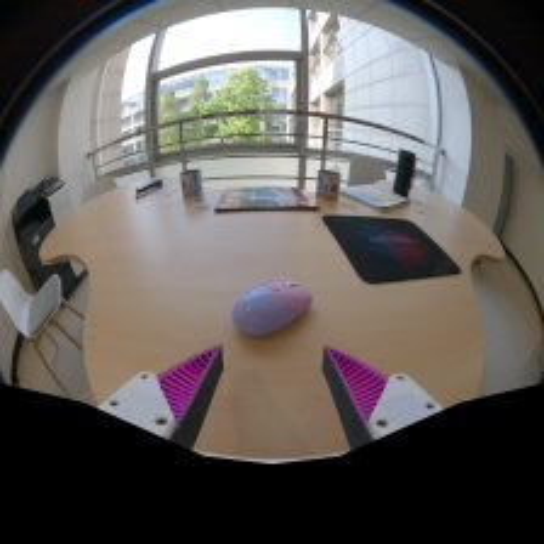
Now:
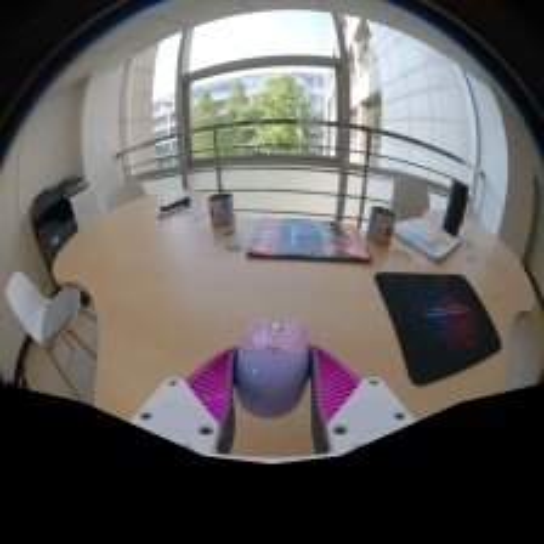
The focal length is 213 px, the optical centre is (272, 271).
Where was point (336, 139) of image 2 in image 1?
[295, 127]
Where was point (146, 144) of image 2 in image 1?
[115, 142]
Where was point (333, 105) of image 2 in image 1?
[295, 96]
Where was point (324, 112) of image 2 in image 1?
[287, 104]
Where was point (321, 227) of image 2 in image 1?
[277, 190]
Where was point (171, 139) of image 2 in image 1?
[135, 138]
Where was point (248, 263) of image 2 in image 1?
[216, 217]
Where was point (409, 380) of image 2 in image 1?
[359, 279]
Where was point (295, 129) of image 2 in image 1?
[257, 122]
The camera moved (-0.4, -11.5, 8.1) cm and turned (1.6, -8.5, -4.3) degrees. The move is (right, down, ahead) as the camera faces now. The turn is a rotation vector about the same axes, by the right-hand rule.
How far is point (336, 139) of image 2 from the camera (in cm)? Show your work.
Same point in image 1: (295, 127)
Lens distortion: too large to triangulate
Estimated depth ≈ 148.9 cm
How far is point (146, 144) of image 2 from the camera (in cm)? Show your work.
Same point in image 1: (115, 142)
Lens distortion: too large to triangulate
Estimated depth ≈ 170.7 cm
